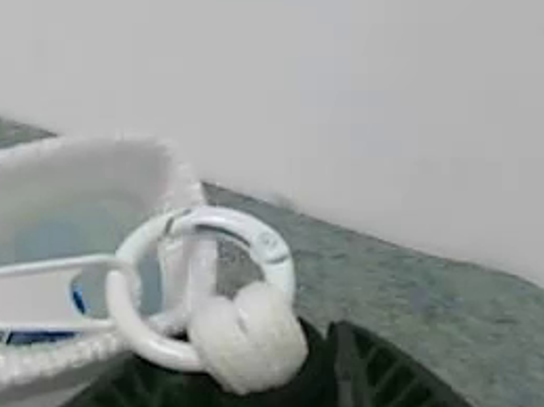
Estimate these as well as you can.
What is the depth value of the spot at (45, 17) in inches? Leave out the unit.
Answer: 17.2
What is the depth value of the spot at (17, 45) in inches? Leave out the unit.
Answer: 17.5
What is the depth value of the spot at (343, 36) in inches? Leave out the unit.
Answer: 16.6
What is the depth value of the spot at (368, 284) in inches? Leave out the unit.
Answer: 17.0
